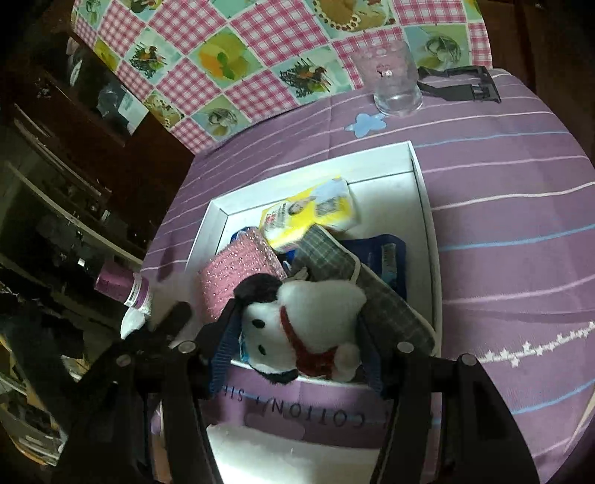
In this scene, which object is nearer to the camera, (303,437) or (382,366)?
(382,366)

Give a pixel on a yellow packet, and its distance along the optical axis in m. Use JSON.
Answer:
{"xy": [309, 216], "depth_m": 0.207}

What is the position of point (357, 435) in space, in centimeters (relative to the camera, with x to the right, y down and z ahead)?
(4.5, 13.7, 11.8)

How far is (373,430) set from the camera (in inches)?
4.52

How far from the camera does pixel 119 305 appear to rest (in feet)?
6.976

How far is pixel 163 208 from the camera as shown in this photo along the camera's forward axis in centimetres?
98.2

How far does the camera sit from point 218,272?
208mm

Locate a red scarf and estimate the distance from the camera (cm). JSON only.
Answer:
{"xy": [315, 363], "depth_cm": 9.5}

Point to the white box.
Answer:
(424, 209)

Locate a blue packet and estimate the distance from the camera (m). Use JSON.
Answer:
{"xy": [387, 257], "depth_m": 0.165}

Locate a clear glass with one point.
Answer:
(394, 78)

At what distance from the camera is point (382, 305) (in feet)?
0.386

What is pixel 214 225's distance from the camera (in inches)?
12.30

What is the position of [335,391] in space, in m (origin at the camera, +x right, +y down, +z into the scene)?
(0.031, 0.110, 0.145)

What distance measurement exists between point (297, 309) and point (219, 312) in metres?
0.116

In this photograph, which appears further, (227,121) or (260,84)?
(227,121)

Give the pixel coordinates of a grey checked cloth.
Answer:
[353,279]

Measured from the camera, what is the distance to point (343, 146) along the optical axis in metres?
0.284

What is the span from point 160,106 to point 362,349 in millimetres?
632

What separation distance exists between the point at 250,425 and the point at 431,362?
0.597ft

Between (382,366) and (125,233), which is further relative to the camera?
(125,233)

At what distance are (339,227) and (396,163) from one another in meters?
0.090

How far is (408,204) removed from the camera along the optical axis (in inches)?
7.48
